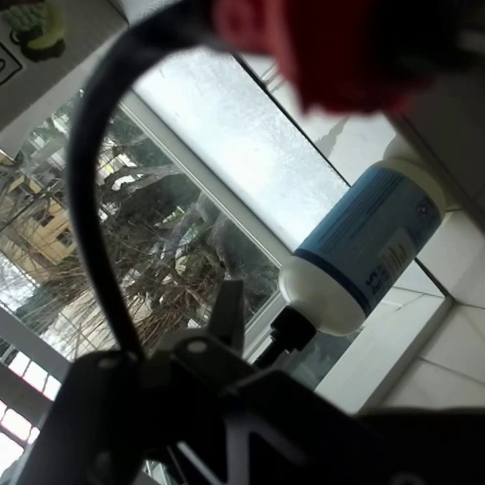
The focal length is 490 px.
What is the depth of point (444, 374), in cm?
42.0
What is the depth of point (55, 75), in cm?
45.8
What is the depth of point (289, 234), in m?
0.679
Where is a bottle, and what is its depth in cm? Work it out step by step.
Pixel: (353, 256)
Edges: (304, 316), (424, 170)
Size in pixels = √((424 − 304)² + (316 − 170)²) = 189 px
Actual size ≈ 12.8 cm
Depth = focal length × actual size / size in pixels = 490 × 12.8 / 189 = 33.2 cm
